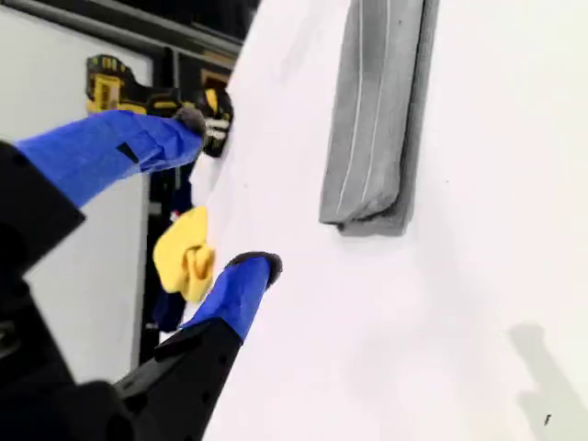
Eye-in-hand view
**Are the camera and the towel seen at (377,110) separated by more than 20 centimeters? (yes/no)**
Yes

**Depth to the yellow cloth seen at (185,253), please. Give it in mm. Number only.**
970

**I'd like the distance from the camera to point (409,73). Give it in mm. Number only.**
332

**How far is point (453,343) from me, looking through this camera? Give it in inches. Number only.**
11

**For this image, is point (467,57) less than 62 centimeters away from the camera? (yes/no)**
Yes

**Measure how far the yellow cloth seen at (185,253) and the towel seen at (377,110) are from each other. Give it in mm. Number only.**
713

